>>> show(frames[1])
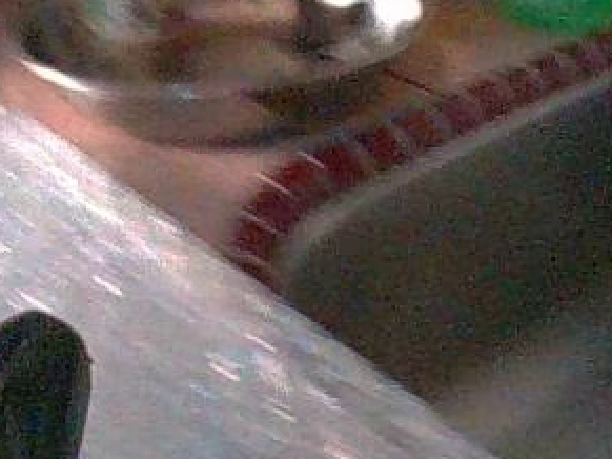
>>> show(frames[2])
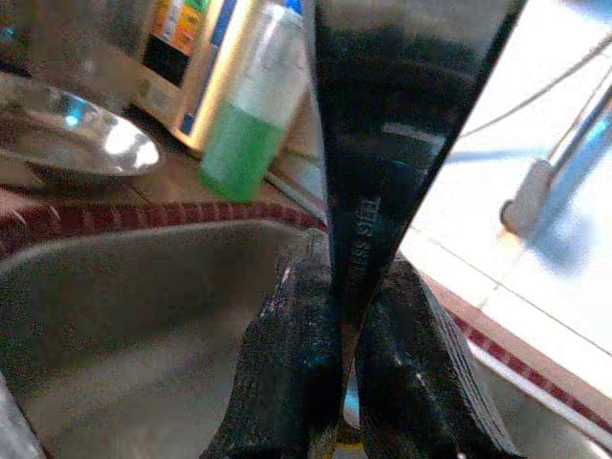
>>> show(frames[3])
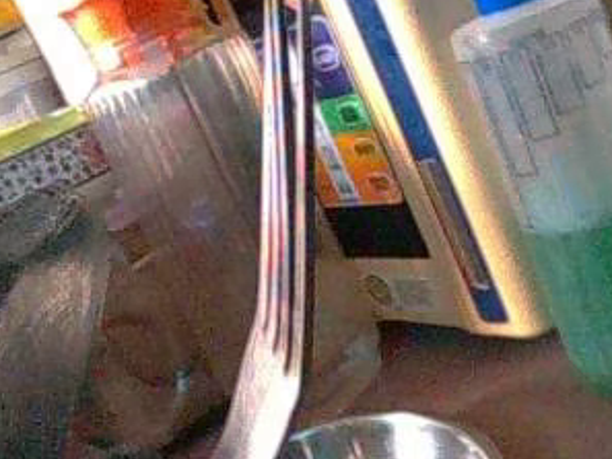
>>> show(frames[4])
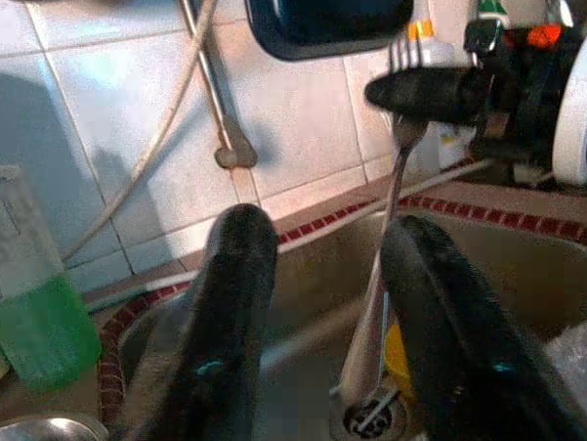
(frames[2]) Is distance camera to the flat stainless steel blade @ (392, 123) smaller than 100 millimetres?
Yes
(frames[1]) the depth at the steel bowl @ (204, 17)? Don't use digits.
Three hundred eighty-four millimetres
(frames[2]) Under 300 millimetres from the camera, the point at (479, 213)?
No
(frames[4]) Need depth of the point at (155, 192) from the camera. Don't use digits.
Four hundred ninety-eight millimetres
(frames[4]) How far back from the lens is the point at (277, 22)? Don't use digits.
Four hundred ninety-five millimetres
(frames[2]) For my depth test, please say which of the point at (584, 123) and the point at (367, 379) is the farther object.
The point at (584, 123)
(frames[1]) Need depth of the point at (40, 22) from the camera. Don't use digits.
Three hundred fifty-seven millimetres
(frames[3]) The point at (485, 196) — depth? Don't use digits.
Three hundred seventy millimetres
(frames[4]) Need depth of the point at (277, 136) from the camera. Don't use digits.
Five hundred sixty-four millimetres
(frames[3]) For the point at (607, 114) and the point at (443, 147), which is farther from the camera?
The point at (443, 147)
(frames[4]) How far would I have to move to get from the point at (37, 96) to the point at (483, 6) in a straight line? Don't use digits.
Six hundred seventy-one millimetres
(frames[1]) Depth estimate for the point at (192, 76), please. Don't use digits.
Three hundred sixty-seven millimetres
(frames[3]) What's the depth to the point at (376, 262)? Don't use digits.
Four hundred fifty millimetres
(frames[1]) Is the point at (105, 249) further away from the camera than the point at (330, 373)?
Yes
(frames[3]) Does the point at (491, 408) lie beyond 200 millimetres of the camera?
Yes
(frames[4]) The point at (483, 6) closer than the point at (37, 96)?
No
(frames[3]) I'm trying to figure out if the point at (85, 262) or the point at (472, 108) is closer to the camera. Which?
The point at (85, 262)
